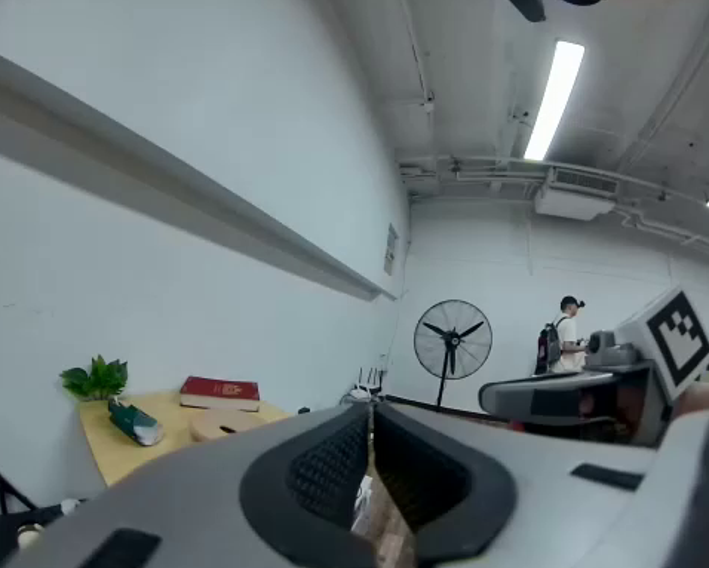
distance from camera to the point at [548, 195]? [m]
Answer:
It's 2.26 metres away.
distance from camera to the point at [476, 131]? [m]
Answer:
It's 2.08 metres away.
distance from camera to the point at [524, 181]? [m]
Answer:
It's 2.50 metres away.
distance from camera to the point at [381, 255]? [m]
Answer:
It's 2.38 metres away.
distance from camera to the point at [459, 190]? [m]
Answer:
It's 3.17 metres away.
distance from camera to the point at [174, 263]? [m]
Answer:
It's 0.71 metres away.
